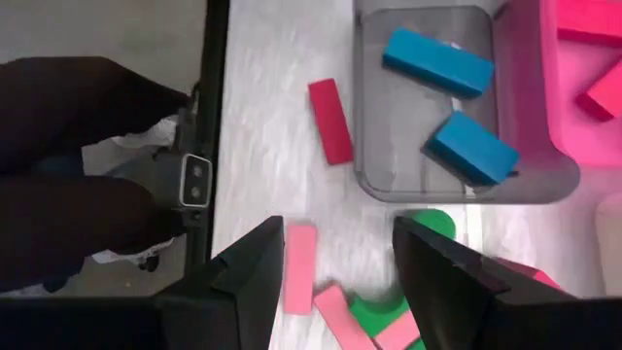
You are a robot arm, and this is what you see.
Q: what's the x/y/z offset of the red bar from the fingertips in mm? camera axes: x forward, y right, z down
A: (174, 7, -65)
